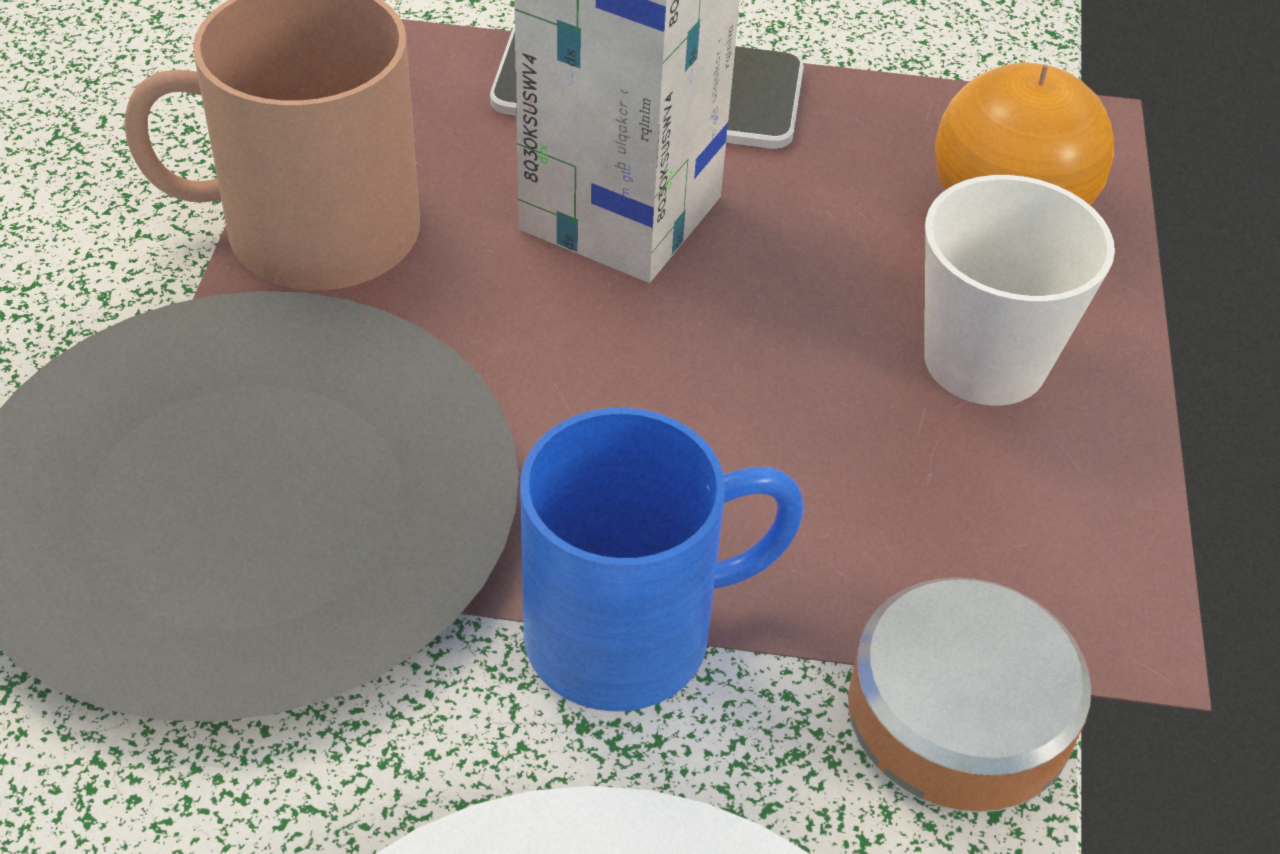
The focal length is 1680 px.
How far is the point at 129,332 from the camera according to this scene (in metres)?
0.735

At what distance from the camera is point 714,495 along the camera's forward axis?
1.961 feet

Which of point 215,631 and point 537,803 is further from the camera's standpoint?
point 215,631

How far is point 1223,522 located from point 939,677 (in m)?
1.427

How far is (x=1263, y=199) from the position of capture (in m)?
2.307

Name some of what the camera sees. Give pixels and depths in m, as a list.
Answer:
- can (968, 694): 0.602 m
- cup (1013, 257): 0.756 m

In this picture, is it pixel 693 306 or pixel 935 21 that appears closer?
pixel 693 306

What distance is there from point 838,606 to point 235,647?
234mm

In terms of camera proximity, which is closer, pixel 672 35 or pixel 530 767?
pixel 530 767

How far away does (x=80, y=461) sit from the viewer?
27.37 inches

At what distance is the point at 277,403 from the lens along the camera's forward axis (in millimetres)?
725

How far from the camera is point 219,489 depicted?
0.692 meters

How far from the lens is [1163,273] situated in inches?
86.55

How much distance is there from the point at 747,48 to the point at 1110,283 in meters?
0.237

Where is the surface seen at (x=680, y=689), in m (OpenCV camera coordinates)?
(0.015, 0.100, 0.640)

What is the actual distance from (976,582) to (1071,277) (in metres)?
0.172

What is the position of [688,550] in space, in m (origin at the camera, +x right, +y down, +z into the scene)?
(0.016, 0.042, 0.572)

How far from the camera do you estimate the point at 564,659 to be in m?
0.617
